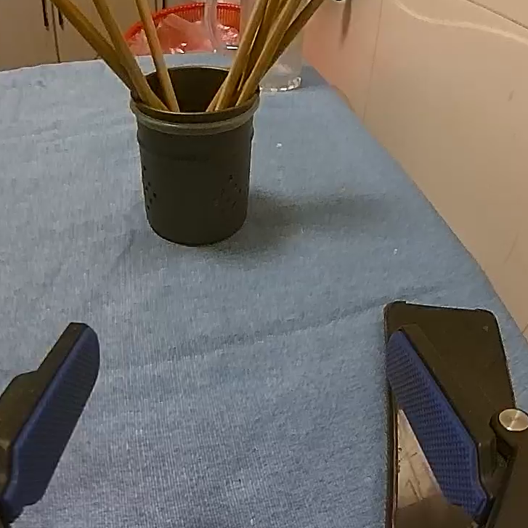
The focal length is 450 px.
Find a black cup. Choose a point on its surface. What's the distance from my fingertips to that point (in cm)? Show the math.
Where the fingertips would meet: at (242, 330), depth ≈ 12.9 cm
Black cup: at (193, 155), depth ≈ 26.0 cm
Forward = object depth − fingertip depth = 26.0 − 12.9 = 13.1 cm
Right of the fingertips ≈ -2.8 cm
Down from the fingertips ≈ -6.7 cm
Straight-line distance = √(forward² + right² + down²) = √(13.1² + (-2.8)² + (-6.7)²) = 15.0 cm
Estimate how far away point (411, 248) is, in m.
0.31
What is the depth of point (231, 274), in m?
0.28
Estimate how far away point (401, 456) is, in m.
0.18
